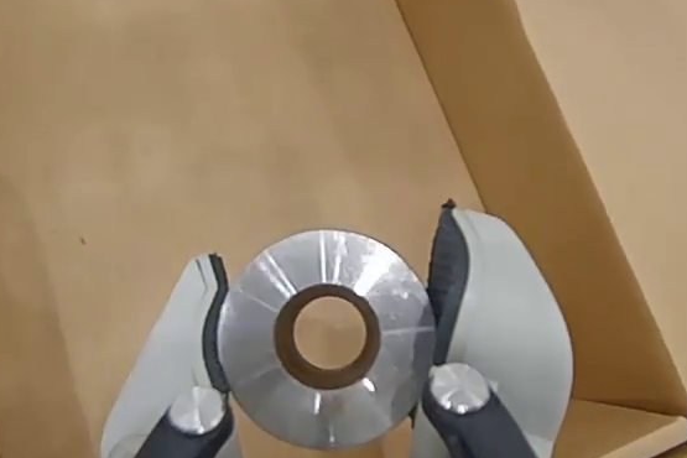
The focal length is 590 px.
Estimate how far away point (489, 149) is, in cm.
22.0
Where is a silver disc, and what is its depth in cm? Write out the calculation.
Location: (300, 402)
Endpoints: (326, 229), (326, 448)
Apparent span = 448 − 229 = 219 px
Actual span ≈ 4.1 cm
Depth = focal length × actual span / apparent span = 590 × 4.1 / 219 = 11.0 cm
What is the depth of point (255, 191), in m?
0.232
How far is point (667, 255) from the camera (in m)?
0.175
